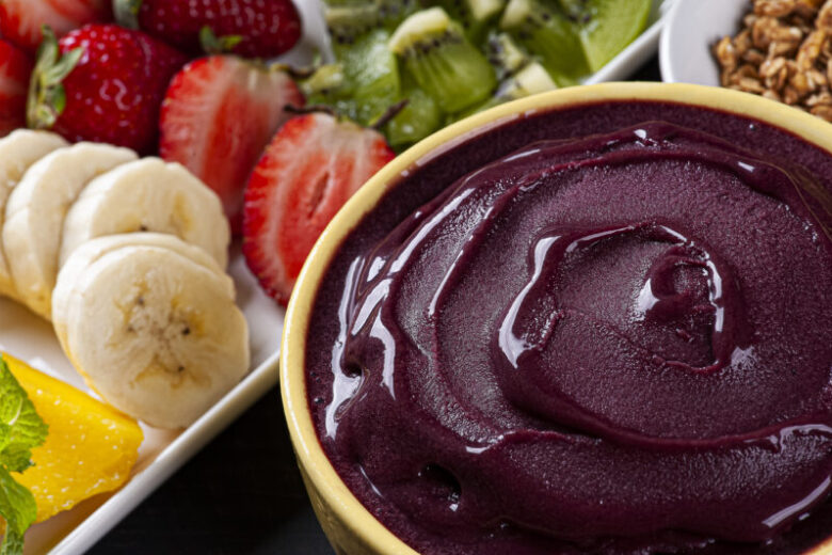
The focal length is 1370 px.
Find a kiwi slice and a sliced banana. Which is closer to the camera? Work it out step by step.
Kiwi slice: pixel (443, 60), depth ≈ 27.4 cm
Sliced banana: pixel (155, 333), depth ≈ 23.7 cm
Comparison: 23.7 < 27.4
Answer: sliced banana
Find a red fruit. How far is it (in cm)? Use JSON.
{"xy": [304, 192], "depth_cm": 25.9}
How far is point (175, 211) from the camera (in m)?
0.254
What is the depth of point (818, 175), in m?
0.181
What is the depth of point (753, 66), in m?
0.247
